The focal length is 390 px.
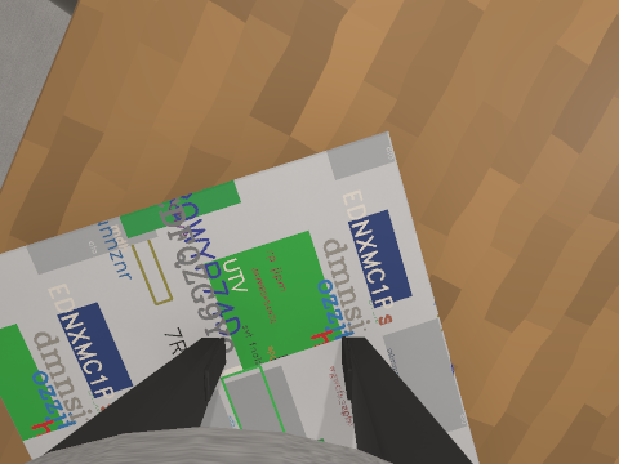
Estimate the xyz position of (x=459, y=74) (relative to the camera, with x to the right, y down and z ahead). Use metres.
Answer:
(0.065, -0.067, 0.166)

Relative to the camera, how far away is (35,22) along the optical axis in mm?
796

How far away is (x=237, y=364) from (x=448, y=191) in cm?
11.4

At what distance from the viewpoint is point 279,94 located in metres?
0.164

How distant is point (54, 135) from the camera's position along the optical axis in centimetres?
16.4

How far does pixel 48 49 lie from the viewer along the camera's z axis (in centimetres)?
80.5

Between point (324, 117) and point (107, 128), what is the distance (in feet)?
0.296

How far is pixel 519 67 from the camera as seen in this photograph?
0.166m

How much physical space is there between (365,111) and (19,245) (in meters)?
0.159

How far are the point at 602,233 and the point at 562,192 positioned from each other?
0.094 ft

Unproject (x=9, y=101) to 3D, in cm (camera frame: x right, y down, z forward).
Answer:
(-61.3, -26.8, 81.7)

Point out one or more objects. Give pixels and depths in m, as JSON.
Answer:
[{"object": "box", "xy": [219, 279], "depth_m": 0.137}]

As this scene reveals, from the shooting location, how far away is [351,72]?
0.164m

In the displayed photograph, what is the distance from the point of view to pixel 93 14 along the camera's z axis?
157mm

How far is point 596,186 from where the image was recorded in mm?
176
